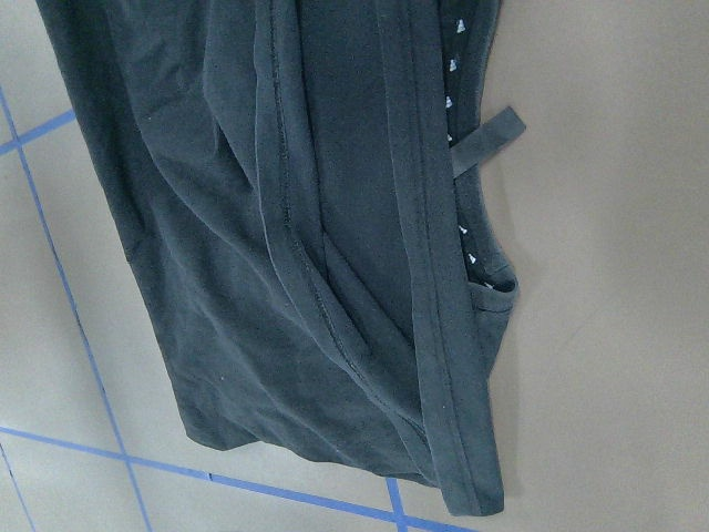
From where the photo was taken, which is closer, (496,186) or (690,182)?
(690,182)

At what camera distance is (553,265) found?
296 millimetres

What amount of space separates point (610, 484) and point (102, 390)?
561mm

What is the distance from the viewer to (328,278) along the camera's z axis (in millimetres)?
352

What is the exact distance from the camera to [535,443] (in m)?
0.33

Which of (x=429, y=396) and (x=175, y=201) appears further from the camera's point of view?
(x=175, y=201)

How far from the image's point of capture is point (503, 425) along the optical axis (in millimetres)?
343

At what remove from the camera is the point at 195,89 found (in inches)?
15.10

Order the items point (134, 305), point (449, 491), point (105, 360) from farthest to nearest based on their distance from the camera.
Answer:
point (105, 360) > point (134, 305) > point (449, 491)

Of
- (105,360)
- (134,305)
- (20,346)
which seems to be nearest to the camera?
(134,305)

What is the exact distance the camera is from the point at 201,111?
0.38 meters

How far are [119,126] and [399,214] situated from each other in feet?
0.92

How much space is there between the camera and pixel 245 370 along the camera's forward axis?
0.44 metres

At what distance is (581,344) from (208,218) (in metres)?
0.27

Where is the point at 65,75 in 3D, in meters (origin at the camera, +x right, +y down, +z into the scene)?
(-0.242, -0.158, 0.427)

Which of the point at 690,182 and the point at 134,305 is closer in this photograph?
the point at 690,182

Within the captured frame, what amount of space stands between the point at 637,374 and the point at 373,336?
15.9cm

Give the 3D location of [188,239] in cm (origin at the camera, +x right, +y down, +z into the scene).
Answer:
(-14.0, -2.0, 42.9)

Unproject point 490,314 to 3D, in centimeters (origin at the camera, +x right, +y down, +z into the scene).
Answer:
(8.3, 3.1, 31.7)

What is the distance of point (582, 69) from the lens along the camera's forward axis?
0.853ft

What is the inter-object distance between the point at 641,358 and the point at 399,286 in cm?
14.5

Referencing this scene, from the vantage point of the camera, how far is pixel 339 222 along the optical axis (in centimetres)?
34.3

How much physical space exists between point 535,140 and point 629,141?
46 mm
